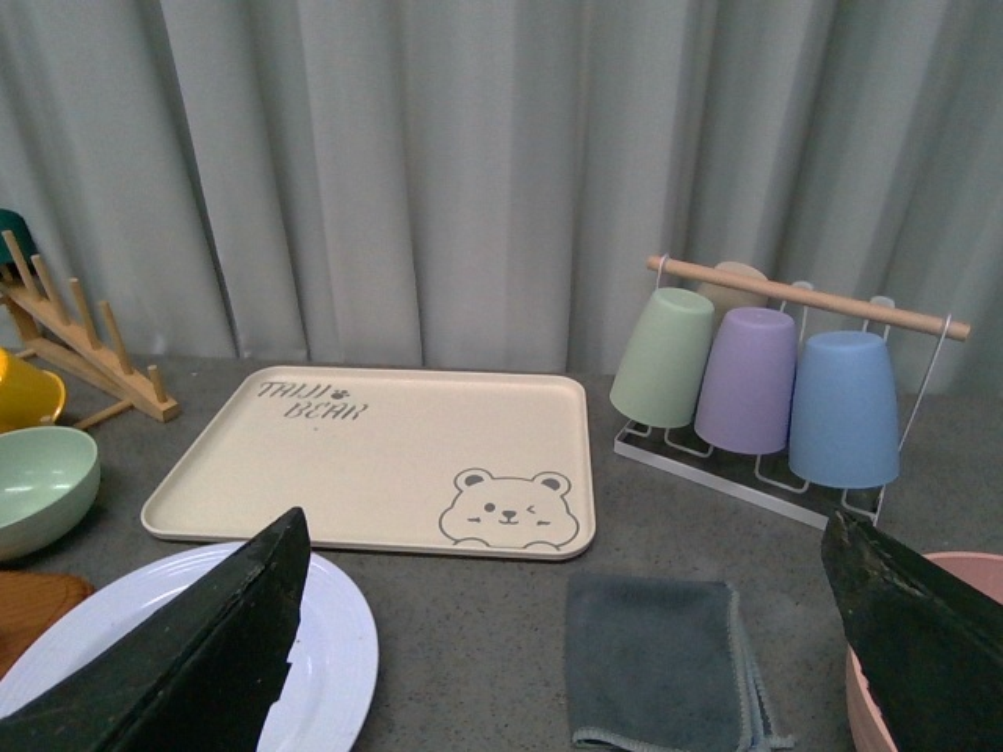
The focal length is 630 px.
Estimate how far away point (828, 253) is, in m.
0.67
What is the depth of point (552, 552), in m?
0.49
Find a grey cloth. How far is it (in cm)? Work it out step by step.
Position in the image: (659, 661)
Endpoints: (564, 662), (756, 662)
Size in the image = 756 - 564 = 192 px
Real size ≈ 12.3 cm
Depth = focal length * real size / size in the image = 630 * 12.3 / 192 = 40.4 cm
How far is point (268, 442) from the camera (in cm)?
62.5
